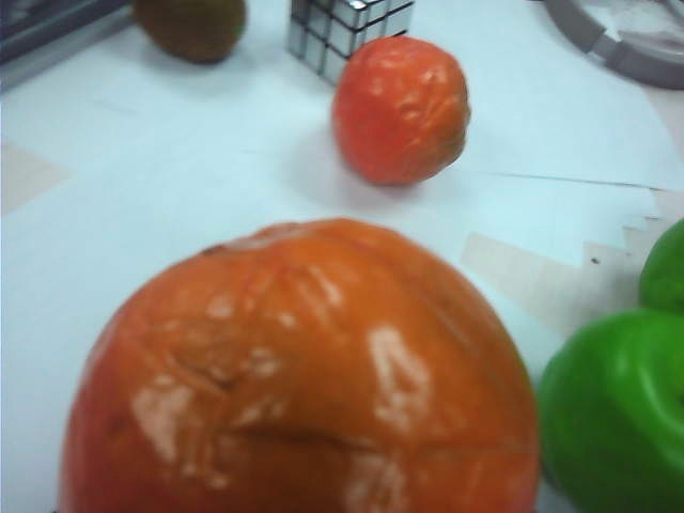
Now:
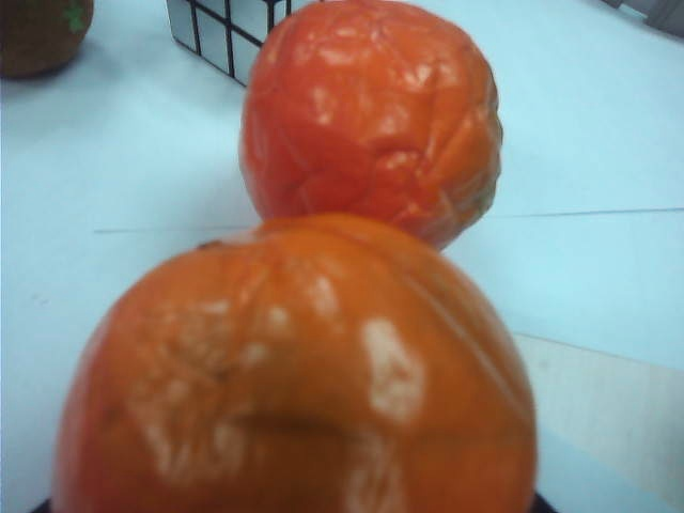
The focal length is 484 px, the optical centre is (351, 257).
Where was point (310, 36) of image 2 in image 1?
[377, 53]
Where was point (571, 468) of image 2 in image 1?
[489, 296]
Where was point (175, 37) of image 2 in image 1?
[290, 48]
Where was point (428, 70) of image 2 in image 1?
[430, 74]
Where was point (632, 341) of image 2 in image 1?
[541, 246]
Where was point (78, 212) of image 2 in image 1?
[234, 139]
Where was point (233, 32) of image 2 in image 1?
[328, 48]
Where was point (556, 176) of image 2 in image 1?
[516, 155]
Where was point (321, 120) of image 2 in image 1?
[377, 93]
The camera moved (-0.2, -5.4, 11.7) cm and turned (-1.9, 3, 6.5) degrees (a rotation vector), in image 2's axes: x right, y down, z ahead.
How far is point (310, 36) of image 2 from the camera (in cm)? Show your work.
Match in image 1: (377, 53)
Lens distortion: small
With the camera's turn undone = (377, 53) rotated by (1.9, -3, -6.5) degrees = (327, 34)
Disparity in x = 327 - 310 = 17 px
Pixels from centre = 327 - 351 = -24 px
Depth = (focal length * move right - pixels from centre * move ahead) / disparity = (484 * (-0.2) - (-24) * 11.7) / 17 = (-96.8 - (-280.8)) / 17 = 184 / 17 = 10.8 cm
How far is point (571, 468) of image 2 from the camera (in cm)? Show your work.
Match in image 1: (489, 296)
Lens distortion: small
With the camera's turn undone = (489, 296) rotated by (1.9, -3, -6.5) degrees = (464, 265)
Disparity in y = 265 - 468 = -203 px
Pixels from centre = 265 - 257 = 8 px
Depth = (focal length * move down - pixels from centre * move ahead) / disparity = (484 * (-5.4) - 8 * 11.7) / (-203) = (-2613.6 - 93.6) / (-203) = -2707.2 / (-203) = 13.3 cm
